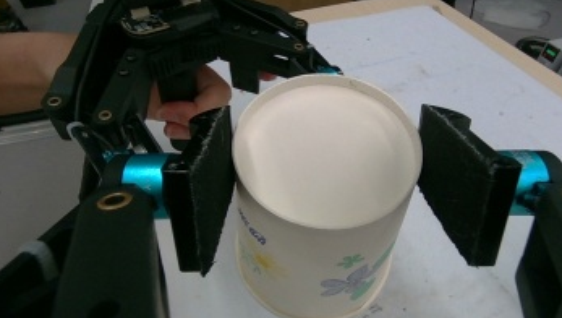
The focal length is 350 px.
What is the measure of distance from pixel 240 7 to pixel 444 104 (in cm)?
30.4

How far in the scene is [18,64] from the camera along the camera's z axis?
0.876ft

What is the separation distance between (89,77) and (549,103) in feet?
1.57

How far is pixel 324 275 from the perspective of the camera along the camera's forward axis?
0.332ft

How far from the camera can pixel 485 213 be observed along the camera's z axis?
0.242ft

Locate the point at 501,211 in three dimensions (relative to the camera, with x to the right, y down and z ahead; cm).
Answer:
(4.7, 1.1, 7.3)

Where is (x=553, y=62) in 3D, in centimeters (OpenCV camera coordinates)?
(120.5, -42.7, 148.2)

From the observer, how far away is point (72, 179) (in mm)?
1187

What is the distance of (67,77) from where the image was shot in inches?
5.99

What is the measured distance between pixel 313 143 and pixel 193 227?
0.121 ft

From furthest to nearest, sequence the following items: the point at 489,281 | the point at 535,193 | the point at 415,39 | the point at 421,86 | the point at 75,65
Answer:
1. the point at 415,39
2. the point at 421,86
3. the point at 489,281
4. the point at 75,65
5. the point at 535,193

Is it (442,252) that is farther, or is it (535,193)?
(442,252)

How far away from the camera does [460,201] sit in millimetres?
82

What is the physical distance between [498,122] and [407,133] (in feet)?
1.17

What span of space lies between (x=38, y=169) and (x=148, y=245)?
1.41 meters

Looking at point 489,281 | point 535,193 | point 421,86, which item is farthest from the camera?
point 421,86

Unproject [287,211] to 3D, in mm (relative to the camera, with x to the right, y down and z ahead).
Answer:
(2, 13, 86)

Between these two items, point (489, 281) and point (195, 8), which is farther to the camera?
point (489, 281)

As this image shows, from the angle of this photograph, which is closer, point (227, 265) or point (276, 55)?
point (276, 55)

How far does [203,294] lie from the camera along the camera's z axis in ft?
0.87

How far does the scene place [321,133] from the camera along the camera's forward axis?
94 mm

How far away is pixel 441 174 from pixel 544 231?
31mm

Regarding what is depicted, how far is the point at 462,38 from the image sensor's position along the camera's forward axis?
0.51m
